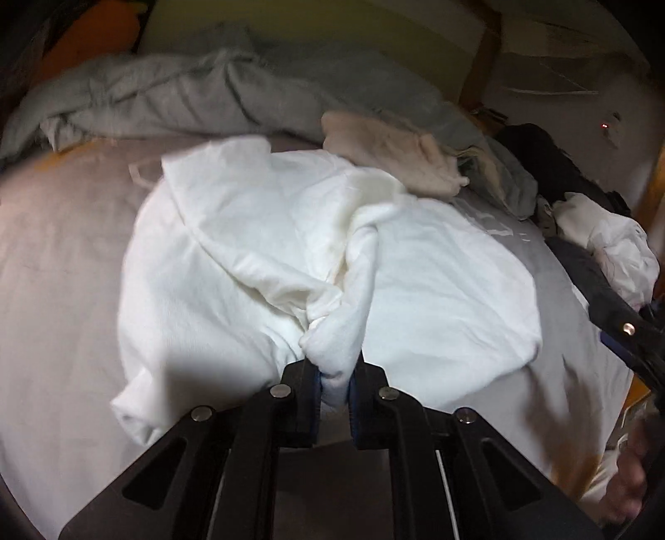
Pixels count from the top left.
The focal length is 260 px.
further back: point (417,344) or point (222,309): point (417,344)
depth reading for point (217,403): 8.3 centimetres
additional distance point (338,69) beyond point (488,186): 8.6 centimetres
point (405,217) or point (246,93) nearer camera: point (405,217)
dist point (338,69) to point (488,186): 52.3 centimetres
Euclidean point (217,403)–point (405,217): 20.9 centimetres
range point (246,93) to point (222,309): 44.2 centimetres
